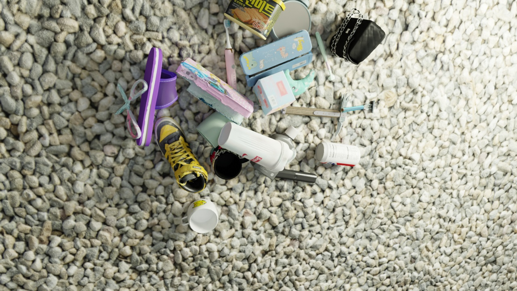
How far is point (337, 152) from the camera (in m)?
1.174
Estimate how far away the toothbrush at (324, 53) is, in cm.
112.2
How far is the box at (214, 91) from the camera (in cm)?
102.6
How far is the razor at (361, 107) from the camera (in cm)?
118.9
